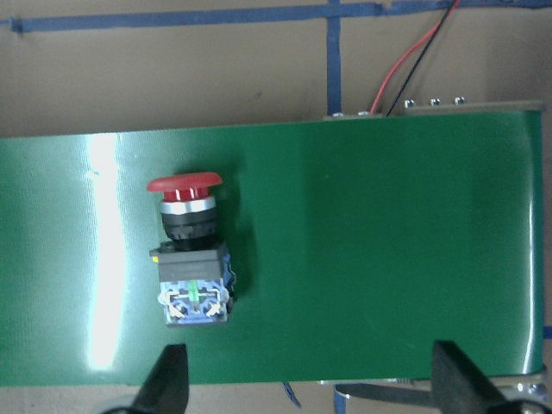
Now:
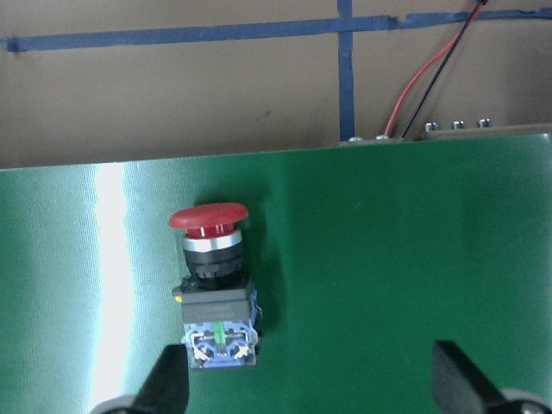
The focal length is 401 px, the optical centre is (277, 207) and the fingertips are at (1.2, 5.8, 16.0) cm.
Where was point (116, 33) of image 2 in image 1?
[116, 16]
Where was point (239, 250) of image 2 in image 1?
[212, 214]
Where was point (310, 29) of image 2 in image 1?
[300, 15]
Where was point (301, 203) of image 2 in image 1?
[277, 174]
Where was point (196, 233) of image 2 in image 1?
[171, 196]
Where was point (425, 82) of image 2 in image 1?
[409, 65]
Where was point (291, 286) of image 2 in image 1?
[265, 253]
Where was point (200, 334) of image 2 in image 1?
[175, 292]
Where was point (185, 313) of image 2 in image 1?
[161, 272]
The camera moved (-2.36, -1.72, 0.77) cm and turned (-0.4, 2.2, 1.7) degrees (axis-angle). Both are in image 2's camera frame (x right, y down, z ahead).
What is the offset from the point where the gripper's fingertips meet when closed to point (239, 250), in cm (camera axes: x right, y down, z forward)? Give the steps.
In image 1: (212, 214)
Lens distortion: small
With the camera's turn undone = (212, 214) rotated by (0.4, -2.2, -1.7) degrees = (196, 213)
Disparity in x = 196 − 239 = -43 px
Pixels from centre = 196 − 277 = -81 px
Depth = (focal length × move right − pixels from centre × move ahead) / disparity = (401 × (-2.36) − (-81) × 0.77) / (-43) = (-946.36 − (-62.37)) / (-43) = -883.99 / (-43) = 20.6 cm
Right of the camera = (x − centre x) × depth / focal length = (239 − 277) × 20.6 / 401 = -2.0 cm
Down from the camera = (y − centre y) × depth / focal length = (250 − 207) × 20.6 / 401 = 2.2 cm
Offset = (right, down, depth) − fingertips = (-2.0, 2.2, 20.6) − (1.2, 5.8, 16.0) = (-3.2, -3.6, 4.6) cm
Between the fingers? no
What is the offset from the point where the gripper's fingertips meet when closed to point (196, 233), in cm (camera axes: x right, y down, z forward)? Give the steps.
In image 1: (171, 196)
Lens distortion: small
With the camera's turn undone = (171, 196) rotated by (0.4, -2.2, -1.7) degrees = (154, 196)
Disparity in x = 154 − 196 = -42 px
Pixels from centre = 154 − 277 = -123 px
Depth = (focal length × move right − pixels from centre × move ahead) / disparity = (401 × (-2.36) − (-123) × 0.77) / (-42) = (-946.36 − (-94.71)) / (-42) = -851.65 / (-42) = 20.3 cm
Right of the camera = (x − centre x) × depth / focal length = (196 − 277) × 20.3 / 401 = -4.1 cm
Down from the camera = (y − centre y) × depth / focal length = (233 − 207) × 20.3 / 401 = 1.3 cm
Offset = (right, down, depth) − fingertips = (-4.1, 1.3, 20.3) − (1.2, 5.8, 16.0) = (-5.3, -4.5, 4.3) cm
Between the fingers? no
